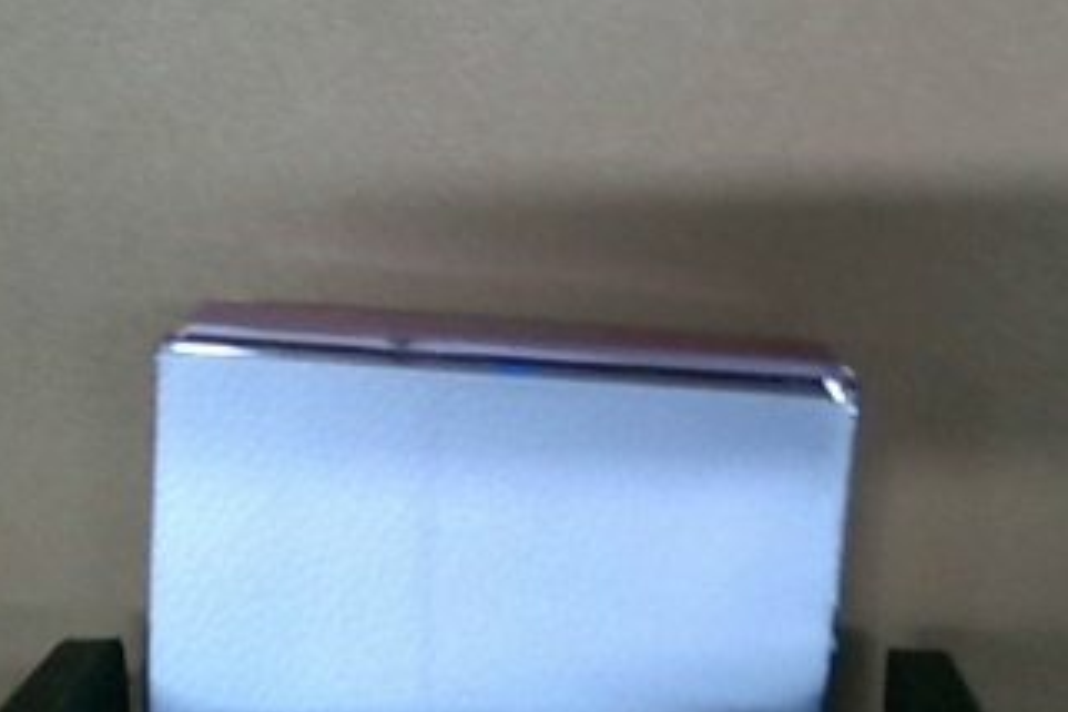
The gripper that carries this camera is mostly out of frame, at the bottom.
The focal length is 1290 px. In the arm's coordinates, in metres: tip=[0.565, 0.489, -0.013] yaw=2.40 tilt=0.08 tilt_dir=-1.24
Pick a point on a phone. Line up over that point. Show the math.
Phone: pixel (497, 660)
Spot straight below the gripper: (519, 680)
Gap right in the picture ≈ 0.001 m
Gap up in the picture ≈ 0.013 m
Picture right, in the arm's axes = (cos(yaw), sin(yaw)) = (cos(2.40), sin(2.40)) = (-0.737, 0.675)
Picture up, in the arm's axes = (-sin(yaw), cos(yaw)) = (-0.675, -0.737)
Move = gap right · picture right + gap up · picture up = 0.001 · (-0.737, 0.675) + 0.013 · (-0.675, -0.737) = (-0.010, -0.009) m
New position = tip + move = (0.565, 0.489) + (-0.010, -0.009) = (0.555, 0.480) m
Distance to move = √((-0.010)² + (-0.009)²) = 0.013 m
Lined up before the move (within 0.02 m)? 0.013 < 0.02, so yes
